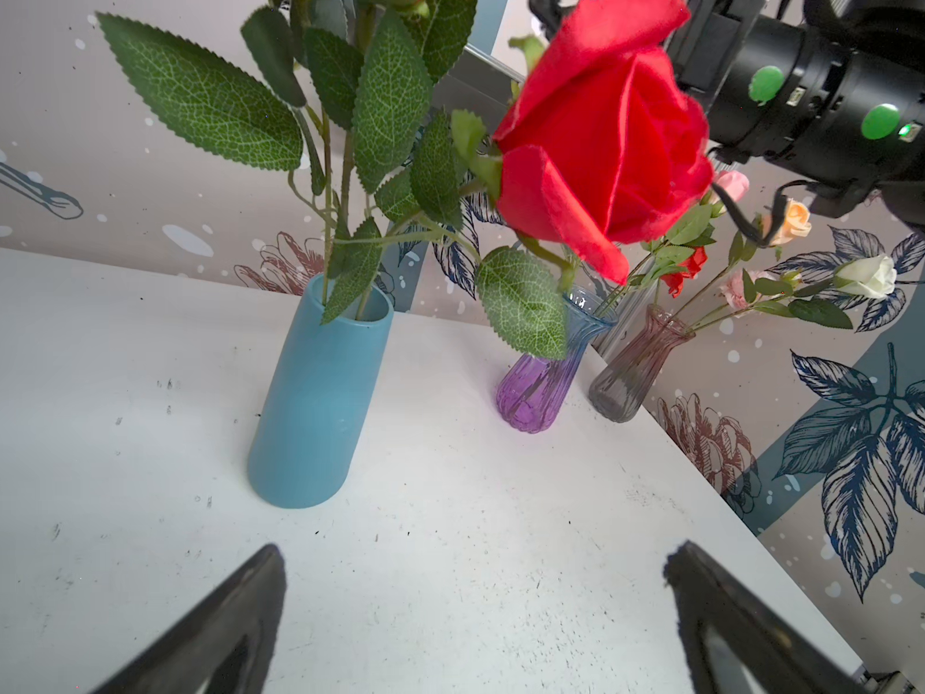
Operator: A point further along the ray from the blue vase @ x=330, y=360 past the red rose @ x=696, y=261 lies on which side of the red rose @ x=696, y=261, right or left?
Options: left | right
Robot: right
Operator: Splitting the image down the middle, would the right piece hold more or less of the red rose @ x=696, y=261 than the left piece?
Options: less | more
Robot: more
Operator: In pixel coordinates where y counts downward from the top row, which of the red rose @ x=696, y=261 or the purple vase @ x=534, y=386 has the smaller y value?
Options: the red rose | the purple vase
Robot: the red rose
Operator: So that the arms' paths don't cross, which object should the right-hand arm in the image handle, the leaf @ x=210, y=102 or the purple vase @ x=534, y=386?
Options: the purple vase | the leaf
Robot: the purple vase
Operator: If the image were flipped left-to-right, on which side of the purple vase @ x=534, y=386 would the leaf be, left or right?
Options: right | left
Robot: right
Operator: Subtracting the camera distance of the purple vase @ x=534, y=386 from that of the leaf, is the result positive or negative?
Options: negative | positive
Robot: negative
